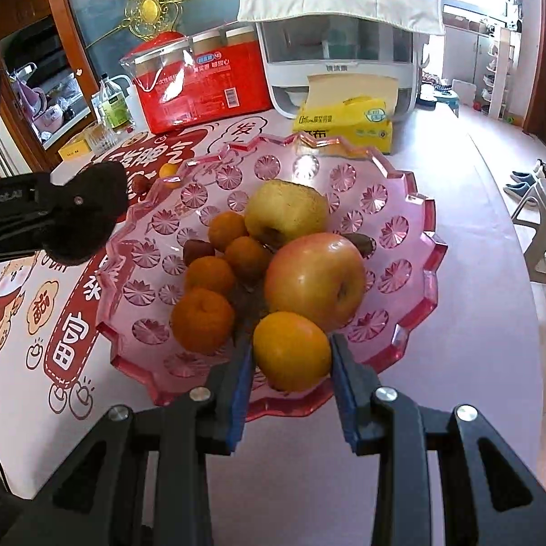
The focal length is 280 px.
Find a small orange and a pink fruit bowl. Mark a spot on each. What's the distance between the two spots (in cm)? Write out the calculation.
Small orange: pixel (226, 226), depth: about 24.2 cm
Pink fruit bowl: pixel (374, 200), depth: about 23.4 cm
Offset in the image plane: about 13.5 cm
Depth offset = 24.2 - 23.4 = 0.8 cm
Distance = sqrt(offset in the image plane^2 + depth offset^2) = sqrt(13.5^2 + 0.8^2) = 13.5 cm
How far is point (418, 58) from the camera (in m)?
0.299
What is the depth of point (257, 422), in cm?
17.9
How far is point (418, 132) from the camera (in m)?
0.381
